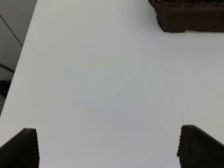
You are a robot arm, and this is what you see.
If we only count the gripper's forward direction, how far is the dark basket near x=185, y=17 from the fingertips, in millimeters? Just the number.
360

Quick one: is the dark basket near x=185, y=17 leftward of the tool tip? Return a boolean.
false

